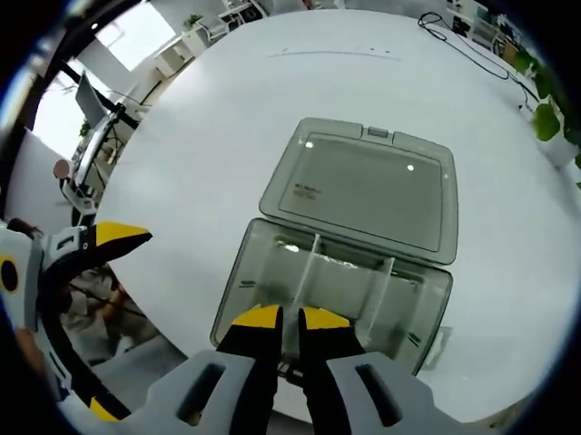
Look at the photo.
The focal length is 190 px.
I'd like the distance from the camera to the surface at (x=411, y=231). Use cm. Round it. Just the number.
Answer: 13
Check if the surface at (x=157, y=261) is closer to camera than the surface at (x=437, y=246). (yes/no)
Answer: no
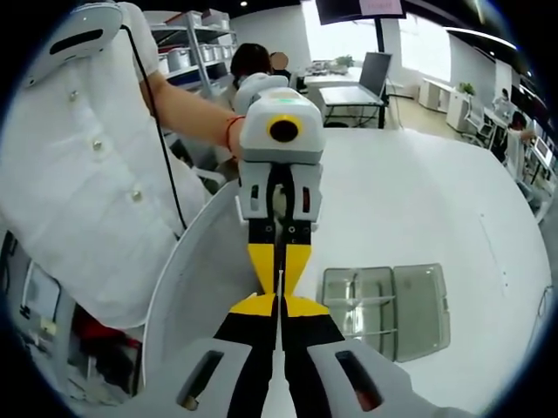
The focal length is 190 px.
I'd like the distance from the camera to the surface at (x=166, y=230). Use cm. Round it. Just the number.
Answer: 21
Check if the surface at (x=356, y=77) is closer to camera than the surface at (x=284, y=257). (yes/no)
Answer: no
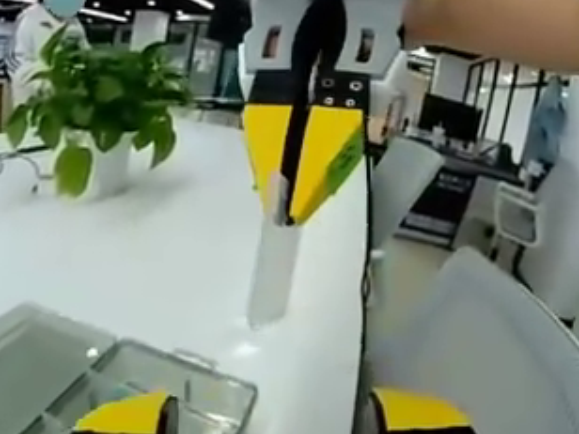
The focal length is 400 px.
I'd like the distance from the camera to the surface at (x=391, y=357). Use cm. Round it. Just the number.
Answer: 35
Check if the surface at (x=27, y=155) is closer to camera than the surface at (x=296, y=327). (yes/no)
Answer: no
